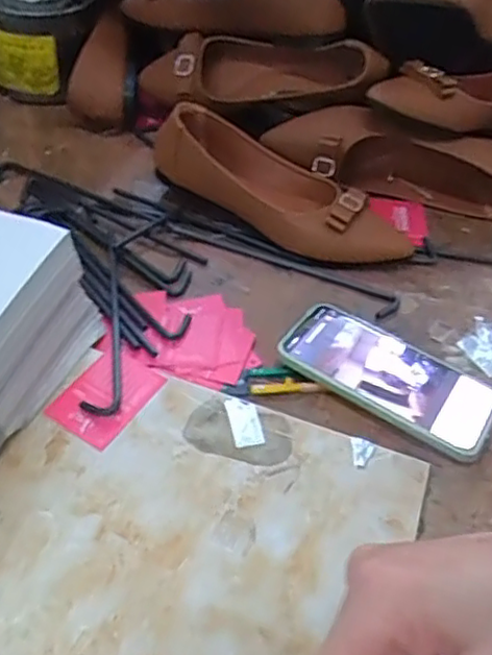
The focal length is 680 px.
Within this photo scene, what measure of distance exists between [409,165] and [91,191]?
1.055ft

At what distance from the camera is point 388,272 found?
0.622 metres

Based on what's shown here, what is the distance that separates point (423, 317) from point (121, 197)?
31.4 centimetres

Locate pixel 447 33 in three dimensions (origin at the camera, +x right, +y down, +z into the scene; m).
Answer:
(0.201, -0.292, 0.657)

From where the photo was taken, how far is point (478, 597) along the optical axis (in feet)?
0.740

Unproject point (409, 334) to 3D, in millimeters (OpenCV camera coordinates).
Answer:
(136, 5, 563)

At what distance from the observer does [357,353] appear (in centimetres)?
53.1

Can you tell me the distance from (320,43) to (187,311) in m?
0.307

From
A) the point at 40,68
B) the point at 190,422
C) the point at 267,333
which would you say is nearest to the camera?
the point at 190,422

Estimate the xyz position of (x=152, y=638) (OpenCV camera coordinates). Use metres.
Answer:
(-0.053, 0.176, 0.398)

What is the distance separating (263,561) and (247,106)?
0.455m

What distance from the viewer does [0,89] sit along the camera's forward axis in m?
0.764

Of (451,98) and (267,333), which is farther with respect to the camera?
(451,98)

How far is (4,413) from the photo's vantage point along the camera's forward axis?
0.449 m

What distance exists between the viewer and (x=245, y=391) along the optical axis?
0.516 metres

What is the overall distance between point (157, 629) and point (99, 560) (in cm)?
5.5

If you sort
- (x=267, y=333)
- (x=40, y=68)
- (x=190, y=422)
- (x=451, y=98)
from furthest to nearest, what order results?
(x=40, y=68) > (x=451, y=98) > (x=267, y=333) > (x=190, y=422)

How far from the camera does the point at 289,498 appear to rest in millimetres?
459

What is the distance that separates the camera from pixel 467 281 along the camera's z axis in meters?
0.628

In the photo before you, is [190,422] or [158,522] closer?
[158,522]

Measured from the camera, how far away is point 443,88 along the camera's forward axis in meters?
0.633

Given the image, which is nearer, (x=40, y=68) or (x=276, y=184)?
(x=276, y=184)

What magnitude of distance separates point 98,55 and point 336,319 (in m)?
0.380
